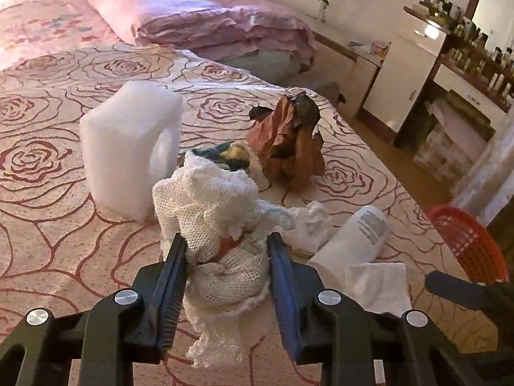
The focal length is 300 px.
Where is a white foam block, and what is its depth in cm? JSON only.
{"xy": [130, 138], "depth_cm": 15.7}
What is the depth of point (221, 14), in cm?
87.1
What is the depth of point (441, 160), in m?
1.379
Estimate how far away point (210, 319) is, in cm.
9.8
